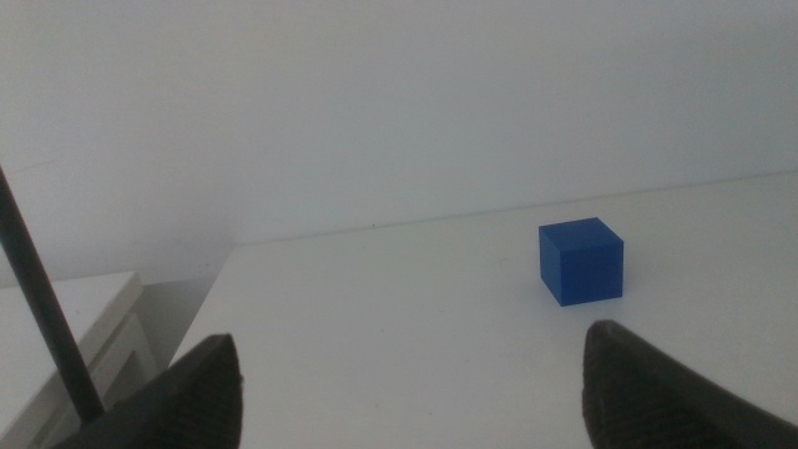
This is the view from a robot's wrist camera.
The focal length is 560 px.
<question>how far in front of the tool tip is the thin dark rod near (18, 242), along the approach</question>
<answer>0.234 m</answer>
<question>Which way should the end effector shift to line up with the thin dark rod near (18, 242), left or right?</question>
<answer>Left</answer>
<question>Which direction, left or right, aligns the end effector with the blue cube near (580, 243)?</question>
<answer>Right</answer>
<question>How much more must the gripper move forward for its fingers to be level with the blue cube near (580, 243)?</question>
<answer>0.294 m</answer>
